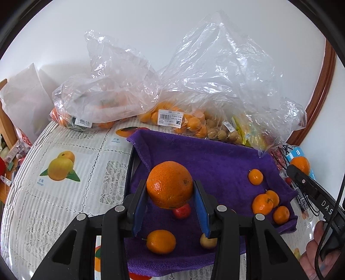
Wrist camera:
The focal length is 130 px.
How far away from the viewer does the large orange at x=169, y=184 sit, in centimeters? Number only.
9.8
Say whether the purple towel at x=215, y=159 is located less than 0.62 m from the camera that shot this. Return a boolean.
true
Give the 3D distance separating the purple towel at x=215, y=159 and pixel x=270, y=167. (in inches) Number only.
6.1
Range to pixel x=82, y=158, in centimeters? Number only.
19.6
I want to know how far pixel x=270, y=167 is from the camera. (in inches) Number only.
10.3
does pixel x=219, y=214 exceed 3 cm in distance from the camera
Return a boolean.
true
